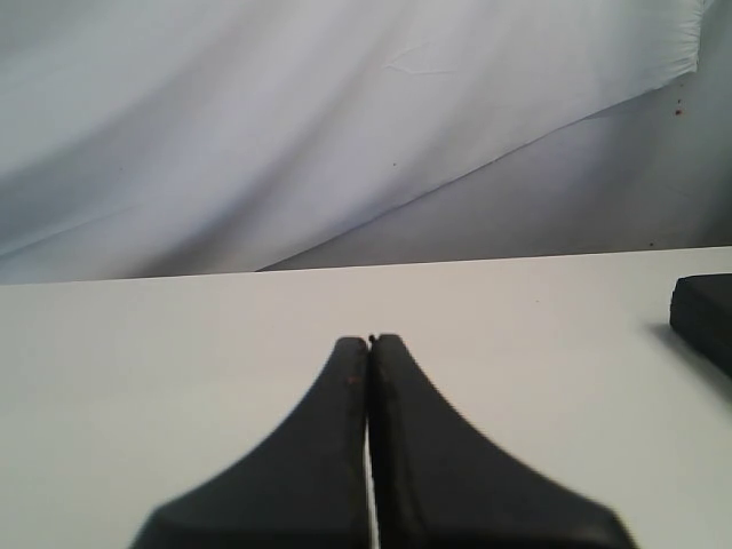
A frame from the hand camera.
closer: pixel 474,336 or pixel 373,419 = pixel 373,419
distance from pixel 391,328 to the case located at 703,321 (cm) = 27.3
the case located at 703,321 depth from viewpoint (cm) = 48.5
farther target (pixel 460,421, pixel 491,197) = pixel 491,197
pixel 474,336 distance from pixel 373,419 (cm) = 46.2
line length pixel 491,197 to pixel 460,421 (cm) = 90.3
pixel 492,485 depth value (cm) = 6.3
